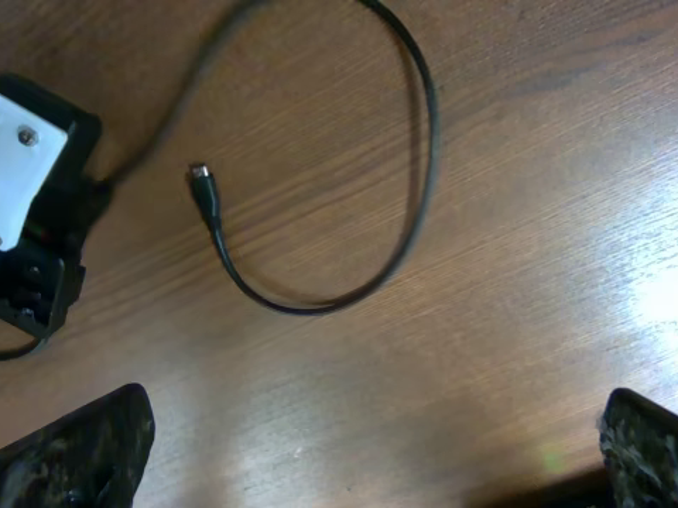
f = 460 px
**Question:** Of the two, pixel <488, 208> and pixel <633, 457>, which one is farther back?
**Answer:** Between pixel <488, 208> and pixel <633, 457>, the more distant from the lens is pixel <488, 208>.

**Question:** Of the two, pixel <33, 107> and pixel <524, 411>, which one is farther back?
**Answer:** Between pixel <33, 107> and pixel <524, 411>, the more distant from the lens is pixel <524, 411>.

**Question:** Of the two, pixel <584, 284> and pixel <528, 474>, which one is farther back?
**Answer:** Between pixel <584, 284> and pixel <528, 474>, the more distant from the lens is pixel <528, 474>.

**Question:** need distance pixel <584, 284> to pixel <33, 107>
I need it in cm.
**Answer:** The real-world distance between pixel <584, 284> and pixel <33, 107> is approximately 34.2 cm.

